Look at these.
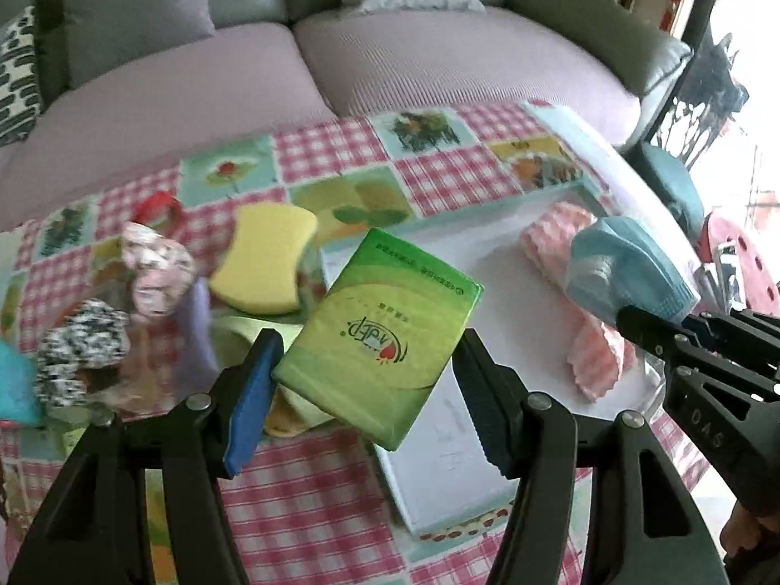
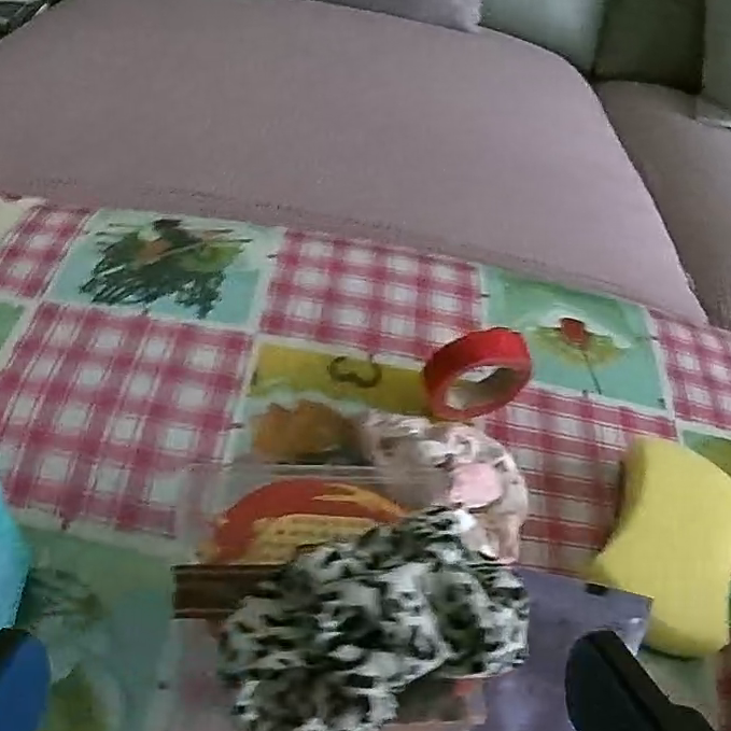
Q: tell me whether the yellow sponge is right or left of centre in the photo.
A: Right
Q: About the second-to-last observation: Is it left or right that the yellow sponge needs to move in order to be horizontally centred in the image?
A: Right
